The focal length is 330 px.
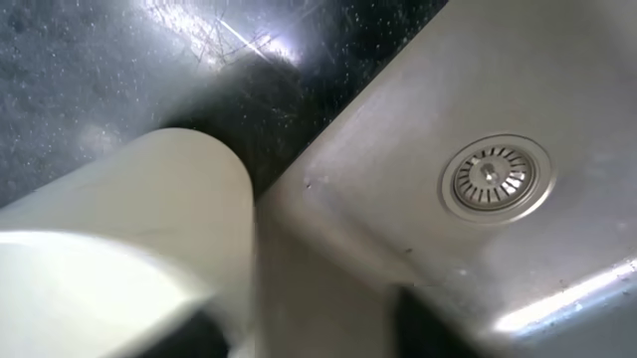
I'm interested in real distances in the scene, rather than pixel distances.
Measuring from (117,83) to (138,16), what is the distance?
1.15 inches

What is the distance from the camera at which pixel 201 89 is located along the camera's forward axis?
0.410 ft

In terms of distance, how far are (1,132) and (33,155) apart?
15mm

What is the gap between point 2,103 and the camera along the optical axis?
0.455 ft

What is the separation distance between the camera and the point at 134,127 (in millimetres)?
138

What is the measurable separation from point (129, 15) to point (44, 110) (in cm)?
6.5

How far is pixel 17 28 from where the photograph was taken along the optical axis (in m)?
0.119

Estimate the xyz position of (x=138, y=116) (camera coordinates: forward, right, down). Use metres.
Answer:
(0.135, -0.075, -0.028)

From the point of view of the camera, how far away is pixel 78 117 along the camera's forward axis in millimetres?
139

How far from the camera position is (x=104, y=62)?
0.123 metres

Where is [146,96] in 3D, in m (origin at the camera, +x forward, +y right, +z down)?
(0.130, -0.069, -0.035)

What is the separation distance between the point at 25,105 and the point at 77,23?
0.051m

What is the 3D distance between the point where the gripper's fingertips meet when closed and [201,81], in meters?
0.085

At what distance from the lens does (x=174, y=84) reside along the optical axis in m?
0.125

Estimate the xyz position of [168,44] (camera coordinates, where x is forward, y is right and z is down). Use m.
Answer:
(0.117, -0.054, -0.050)

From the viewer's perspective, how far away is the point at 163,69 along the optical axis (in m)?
0.122

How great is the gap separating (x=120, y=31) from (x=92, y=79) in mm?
26

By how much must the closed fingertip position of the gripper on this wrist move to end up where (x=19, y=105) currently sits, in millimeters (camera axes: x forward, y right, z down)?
(41, -129, -62)

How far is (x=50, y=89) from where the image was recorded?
0.133 m

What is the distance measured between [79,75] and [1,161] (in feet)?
0.246
